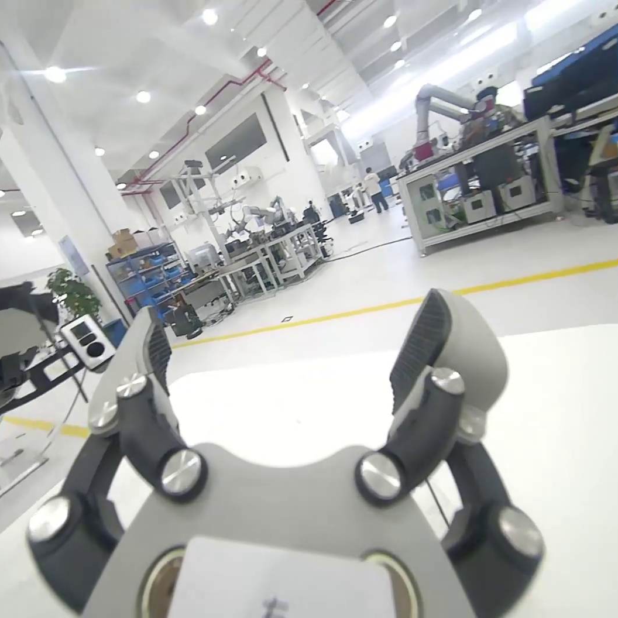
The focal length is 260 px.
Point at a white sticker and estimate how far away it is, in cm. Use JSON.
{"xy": [226, 578], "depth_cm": 4.3}
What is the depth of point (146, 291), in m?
4.520
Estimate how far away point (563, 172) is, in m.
2.290
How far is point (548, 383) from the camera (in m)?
0.327
